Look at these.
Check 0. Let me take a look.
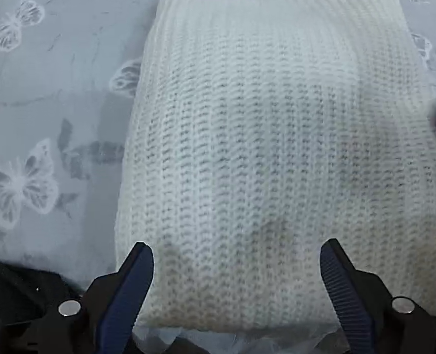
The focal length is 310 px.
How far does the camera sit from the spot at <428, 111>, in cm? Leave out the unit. 15.7
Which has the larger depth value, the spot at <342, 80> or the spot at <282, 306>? spot at <342, 80>
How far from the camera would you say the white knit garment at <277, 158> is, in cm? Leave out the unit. 15.0
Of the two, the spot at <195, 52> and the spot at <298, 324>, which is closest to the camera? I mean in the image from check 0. spot at <298, 324>
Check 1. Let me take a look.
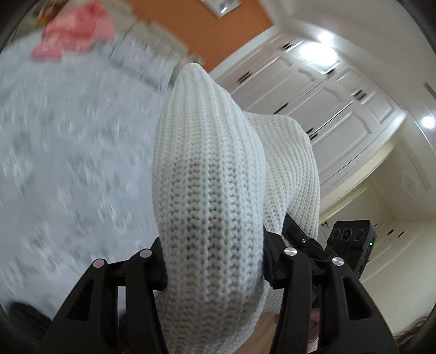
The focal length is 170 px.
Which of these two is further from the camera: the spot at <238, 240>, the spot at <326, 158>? spot at <326, 158>
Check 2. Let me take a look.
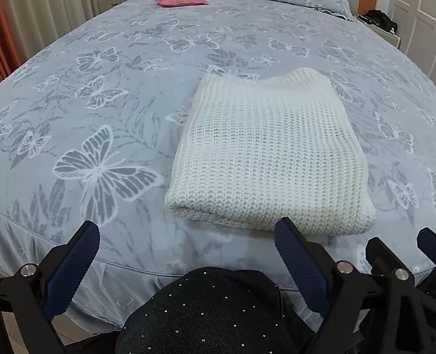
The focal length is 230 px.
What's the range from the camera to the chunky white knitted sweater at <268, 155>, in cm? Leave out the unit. 22.1
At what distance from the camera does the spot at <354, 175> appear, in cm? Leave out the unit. 20.5
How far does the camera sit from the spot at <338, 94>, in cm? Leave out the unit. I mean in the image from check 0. 15.9
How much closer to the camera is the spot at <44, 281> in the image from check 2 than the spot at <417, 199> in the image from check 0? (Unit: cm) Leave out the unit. 8.3
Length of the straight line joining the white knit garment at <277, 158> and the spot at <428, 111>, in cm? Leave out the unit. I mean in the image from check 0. 10.5
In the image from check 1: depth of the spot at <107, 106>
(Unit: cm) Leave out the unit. 68.9
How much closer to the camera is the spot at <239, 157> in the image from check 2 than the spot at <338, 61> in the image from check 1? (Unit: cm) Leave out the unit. 107.8
